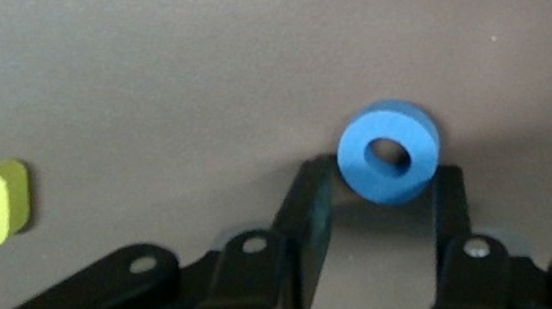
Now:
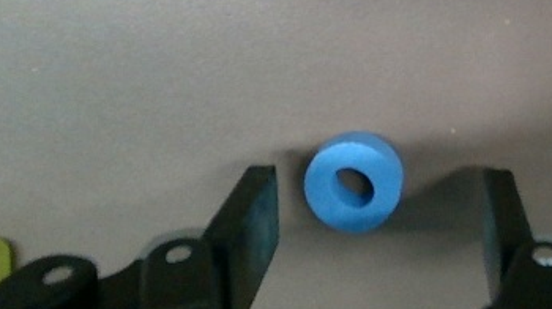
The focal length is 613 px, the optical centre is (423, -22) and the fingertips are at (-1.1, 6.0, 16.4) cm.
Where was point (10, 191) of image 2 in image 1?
[26, 111]
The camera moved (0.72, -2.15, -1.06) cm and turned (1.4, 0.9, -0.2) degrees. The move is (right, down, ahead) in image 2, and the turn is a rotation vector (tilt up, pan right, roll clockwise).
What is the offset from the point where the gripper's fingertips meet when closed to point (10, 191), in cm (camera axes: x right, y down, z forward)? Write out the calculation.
Same point in image 1: (26, 111)
Lens distortion: small
With the camera's turn undone = (26, 111) rotated by (-1.4, -0.9, 0.2) degrees = (9, 127)
Parallax in y = 127 − 191 = -64 px
Pixels from centre = 127 − (-22) = 149 px
Depth = (focal length × move down − pixels from centre × move ahead) / parallax = (613 × (-2.15) − 149 × (-1.06)) / (-64) = (-1317.95 − (-157.94)) / (-64) = -1160.01 / (-64) = 18.1 cm
Right of the camera ≈ -12.4 cm
Down from the camera ≈ 6.4 cm
From the fingertips = (right, down, depth) − fingertips = (-12.4, 6.4, 18.1) − (-1.1, 6.0, 16.4) = (-11.3, 0.4, 1.7) cm
Between the fingers? no
